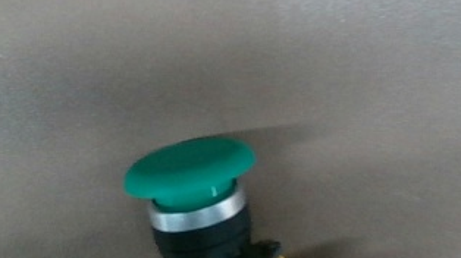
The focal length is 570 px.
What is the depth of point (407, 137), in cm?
18.4
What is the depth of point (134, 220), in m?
0.191
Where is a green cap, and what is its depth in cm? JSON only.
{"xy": [190, 175], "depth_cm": 15.7}
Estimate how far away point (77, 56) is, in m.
0.186
